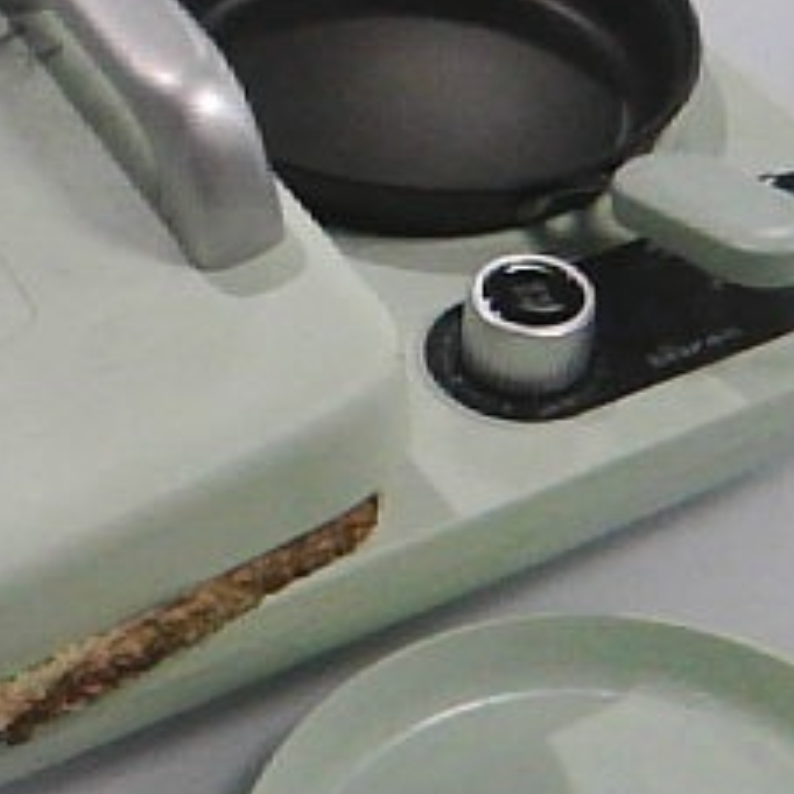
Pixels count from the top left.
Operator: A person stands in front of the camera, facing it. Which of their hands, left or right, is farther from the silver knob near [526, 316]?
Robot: right
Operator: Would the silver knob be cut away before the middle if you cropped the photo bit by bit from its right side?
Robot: yes
